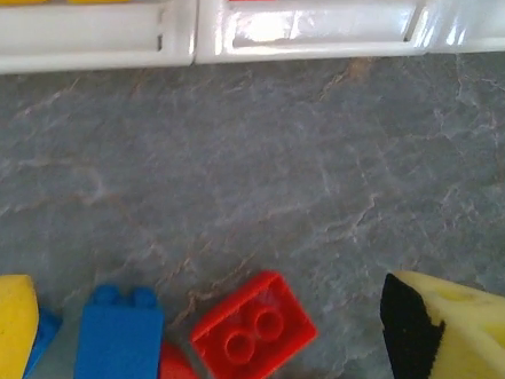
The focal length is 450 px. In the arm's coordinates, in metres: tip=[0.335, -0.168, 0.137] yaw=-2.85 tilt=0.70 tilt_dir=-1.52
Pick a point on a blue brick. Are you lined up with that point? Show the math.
Blue brick: at (116, 346)
Going straight down, the gripper lands at: (153, 262)
Gap right in the image ≈ -0.016 m
Gap up in the image ≈ -0.030 m
Image right, in the arm's axes = (cos(yaw), sin(yaw)) = (cos(-2.85), sin(-2.85)) = (-0.958, -0.287)
Image up, in the arm's axes = (-sin(yaw), cos(yaw)) = (0.287, -0.958)
Move = gap right × image right + gap up × image up = -0.016 × (-0.958, -0.287) + (-0.030) × (0.287, -0.958) = (0.007, 0.033) m
Goal = tip + move = (0.335, -0.168) + (0.007, 0.033) = (0.342, -0.135) m
Length of the move = √(0.007² + 0.033²) = 0.034 m
Lined up (within 0.02 m)? 0.034 ≥ 0.02, so no
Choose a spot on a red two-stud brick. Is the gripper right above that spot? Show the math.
Red two-stud brick: at (250, 333)
Going straight down, the gripper lands at: (153, 262)
Gap right in the image ≈ 0.040 m
Gap up in the image ≈ -0.029 m
Image right, in the arm's axes = (cos(yaw), sin(yaw)) = (cos(-2.85), sin(-2.85)) = (-0.958, -0.287)
Image up, in the arm's axes = (-sin(yaw), cos(yaw)) = (0.287, -0.958)
Move = gap right × image right + gap up × image up = 0.040 × (-0.958, -0.287) + (-0.029) × (0.287, -0.958) = (-0.047, 0.016) m
Goal = tip + move = (0.335, -0.168) + (-0.047, 0.016) = (0.288, -0.152) m
Length of the move = √((-0.047)² + 0.016²) = 0.050 m
Lined up (within 0.02 m)? 0.050 ≥ 0.02, so no
